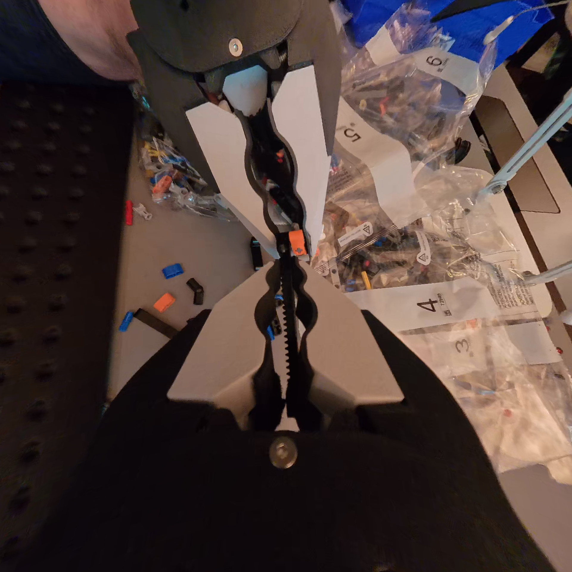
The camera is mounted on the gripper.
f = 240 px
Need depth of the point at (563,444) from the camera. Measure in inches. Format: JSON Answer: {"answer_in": 7.5}
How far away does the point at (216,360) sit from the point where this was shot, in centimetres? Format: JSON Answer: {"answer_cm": 7.3}
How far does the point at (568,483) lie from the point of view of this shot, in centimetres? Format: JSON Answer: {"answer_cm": 21.9}
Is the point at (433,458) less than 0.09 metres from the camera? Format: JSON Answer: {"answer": true}
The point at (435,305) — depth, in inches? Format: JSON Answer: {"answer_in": 9.1}
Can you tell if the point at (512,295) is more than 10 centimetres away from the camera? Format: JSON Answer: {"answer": true}
